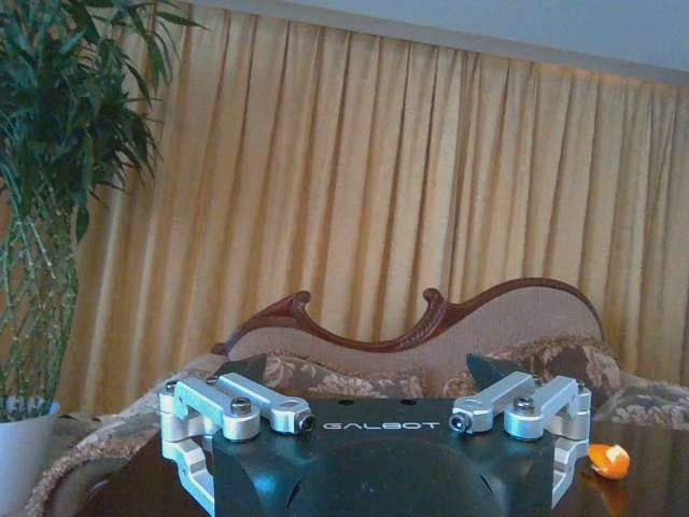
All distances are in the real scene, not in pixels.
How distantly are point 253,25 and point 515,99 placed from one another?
1.546 metres

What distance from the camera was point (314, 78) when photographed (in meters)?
2.337

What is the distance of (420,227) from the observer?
2.338 meters

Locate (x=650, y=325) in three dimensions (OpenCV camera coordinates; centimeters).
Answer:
(182.1, 37.0, 251.2)

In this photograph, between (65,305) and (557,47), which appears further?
(557,47)

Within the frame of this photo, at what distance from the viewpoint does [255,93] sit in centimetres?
230.8

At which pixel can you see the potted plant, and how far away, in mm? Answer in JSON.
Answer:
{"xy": [43, 204], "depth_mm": 1550}

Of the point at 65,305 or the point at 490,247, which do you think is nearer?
the point at 65,305

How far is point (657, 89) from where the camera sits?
8.341ft

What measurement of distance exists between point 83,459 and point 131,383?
1.531 metres

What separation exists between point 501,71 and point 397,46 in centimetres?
62.7

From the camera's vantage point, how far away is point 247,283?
7.528ft

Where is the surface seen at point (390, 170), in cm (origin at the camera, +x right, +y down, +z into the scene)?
(24.5, -51.8, 235.7)

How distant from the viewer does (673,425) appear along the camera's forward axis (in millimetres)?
1154

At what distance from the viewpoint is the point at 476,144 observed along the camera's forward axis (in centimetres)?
241.9

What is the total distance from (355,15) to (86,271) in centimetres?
193.9

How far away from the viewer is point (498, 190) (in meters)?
2.455

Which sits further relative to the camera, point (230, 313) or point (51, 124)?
point (230, 313)
